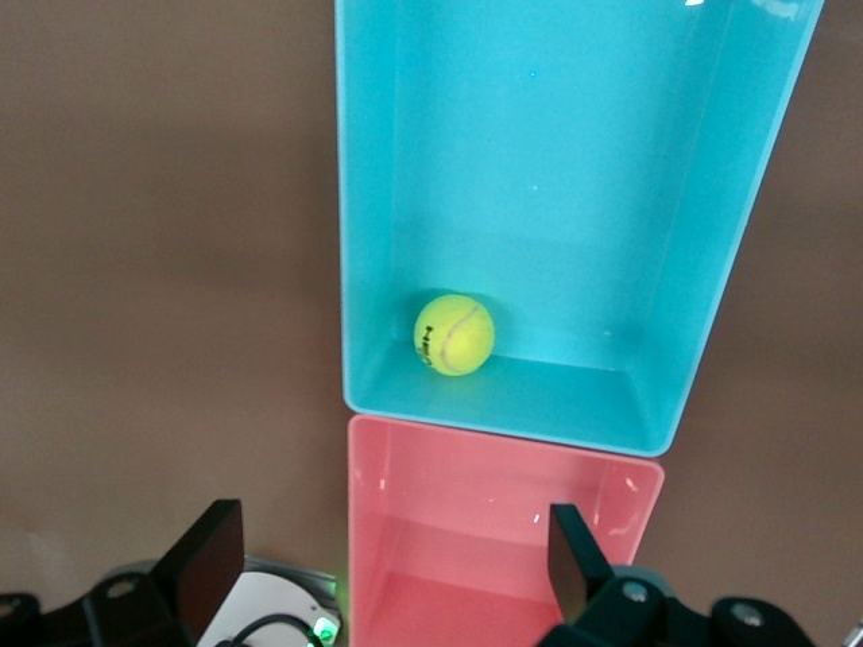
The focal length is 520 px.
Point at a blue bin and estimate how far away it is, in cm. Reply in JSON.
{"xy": [553, 161], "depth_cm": 38.2}
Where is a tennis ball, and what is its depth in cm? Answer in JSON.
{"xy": [453, 330], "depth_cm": 41.1}
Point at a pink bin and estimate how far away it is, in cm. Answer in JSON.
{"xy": [451, 504], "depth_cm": 54.6}
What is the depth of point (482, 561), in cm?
57.7
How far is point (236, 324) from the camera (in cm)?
49.2
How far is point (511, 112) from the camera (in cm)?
37.1
